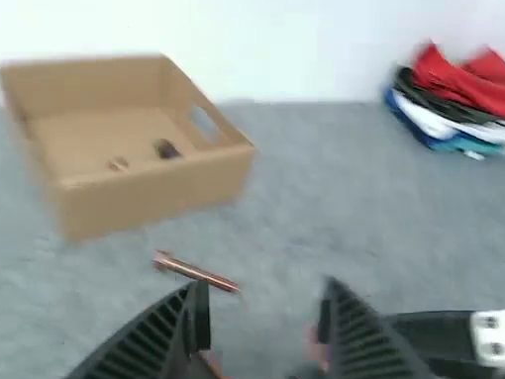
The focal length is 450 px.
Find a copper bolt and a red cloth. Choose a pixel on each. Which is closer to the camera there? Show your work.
Copper bolt: at (164, 261), depth ≈ 38.0 cm
Red cloth: at (483, 83), depth ≈ 67.5 cm
Comparison: 38.0 < 67.5
Answer: copper bolt
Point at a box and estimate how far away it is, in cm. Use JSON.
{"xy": [92, 118], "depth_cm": 51.4}
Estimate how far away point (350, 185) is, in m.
0.550
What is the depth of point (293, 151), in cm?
57.1
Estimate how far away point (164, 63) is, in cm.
52.9
